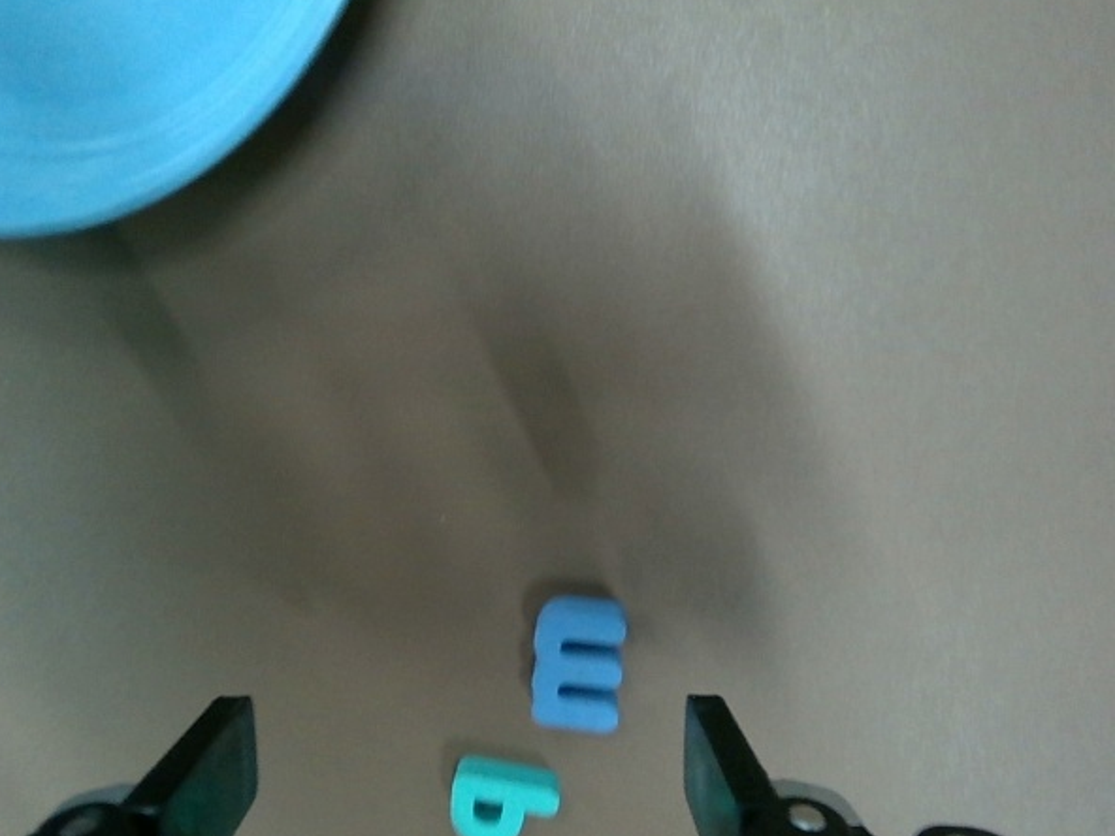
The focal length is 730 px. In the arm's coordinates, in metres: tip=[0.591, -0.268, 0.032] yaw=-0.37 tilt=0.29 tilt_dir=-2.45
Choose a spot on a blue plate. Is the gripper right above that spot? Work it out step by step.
Blue plate: at (63, 110)
Where the gripper would land: (501, 611)
Error right in the image ≈ -0.099 m
Error up in the image ≈ 0.130 m
Image right, in the arm's axes = (cos(yaw), sin(yaw)) = (cos(-0.37), sin(-0.37)) = (0.932, -0.362)
Image up, in the arm's axes = (-sin(yaw), cos(yaw)) = (0.362, 0.932)
Move = error right × image right + error up × image up = -0.099 × (0.932, -0.362) + 0.130 × (0.362, 0.932) = (-0.045, 0.157) m
Goal = tip + move = (0.591, -0.268) + (-0.045, 0.157) = (0.546, -0.111) m
Length of the move = √((-0.045)² + 0.157²) = 0.163 m
Lined up (within 0.02 m)? 0.163 ≥ 0.02, so no
